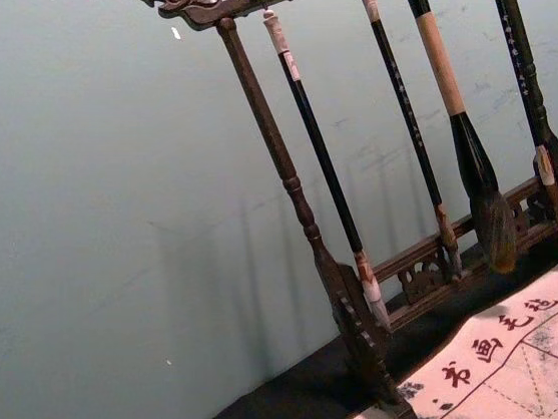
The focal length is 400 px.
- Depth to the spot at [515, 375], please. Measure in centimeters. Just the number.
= 22.2
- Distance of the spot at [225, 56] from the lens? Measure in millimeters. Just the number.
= 348
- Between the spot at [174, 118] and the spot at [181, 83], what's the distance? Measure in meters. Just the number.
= 0.031
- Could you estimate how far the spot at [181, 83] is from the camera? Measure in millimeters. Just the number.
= 341
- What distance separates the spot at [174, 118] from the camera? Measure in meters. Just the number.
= 0.343
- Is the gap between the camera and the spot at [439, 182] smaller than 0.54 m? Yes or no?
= yes
